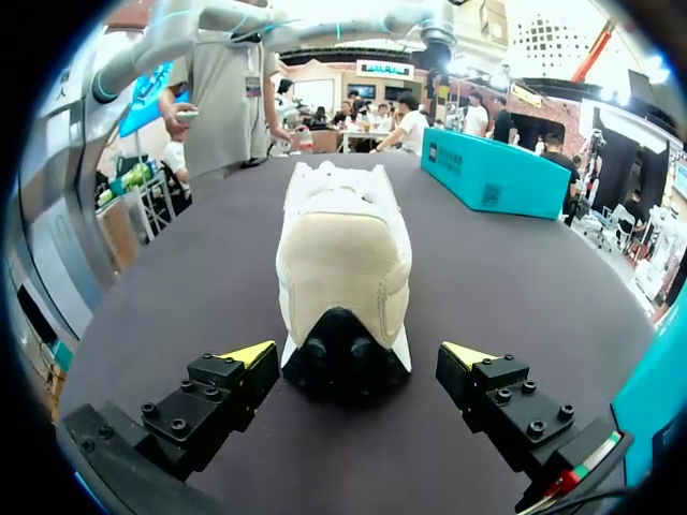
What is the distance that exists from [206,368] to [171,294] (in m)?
0.219

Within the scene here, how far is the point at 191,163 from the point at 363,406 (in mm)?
955

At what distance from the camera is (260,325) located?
0.602 feet

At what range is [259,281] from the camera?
23.0cm

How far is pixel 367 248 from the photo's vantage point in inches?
3.41

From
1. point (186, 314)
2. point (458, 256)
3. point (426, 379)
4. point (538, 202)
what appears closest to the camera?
point (426, 379)

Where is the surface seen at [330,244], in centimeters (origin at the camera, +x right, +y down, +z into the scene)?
(-1.1, -0.8, 8.6)

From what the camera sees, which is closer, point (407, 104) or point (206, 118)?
point (206, 118)

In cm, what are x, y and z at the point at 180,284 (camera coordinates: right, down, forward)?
(-22.3, 2.6, 21.8)

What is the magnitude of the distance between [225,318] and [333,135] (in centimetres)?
263.7

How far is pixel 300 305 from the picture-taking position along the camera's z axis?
10.0cm

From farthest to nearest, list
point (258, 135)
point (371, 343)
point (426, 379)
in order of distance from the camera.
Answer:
point (258, 135) → point (426, 379) → point (371, 343)

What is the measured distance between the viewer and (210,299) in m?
0.203

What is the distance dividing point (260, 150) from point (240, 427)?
1.006m

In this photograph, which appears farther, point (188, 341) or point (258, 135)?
point (258, 135)

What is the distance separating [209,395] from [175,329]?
6.96 inches

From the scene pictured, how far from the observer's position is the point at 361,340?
0.317 ft

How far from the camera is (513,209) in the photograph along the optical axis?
15.73 inches

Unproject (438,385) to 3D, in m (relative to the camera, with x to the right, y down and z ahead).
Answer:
(0.058, 0.090, 0.142)

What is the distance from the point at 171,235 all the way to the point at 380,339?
1.428 ft

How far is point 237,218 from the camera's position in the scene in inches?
14.17

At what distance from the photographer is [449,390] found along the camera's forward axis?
8.8 cm

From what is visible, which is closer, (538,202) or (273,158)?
(538,202)
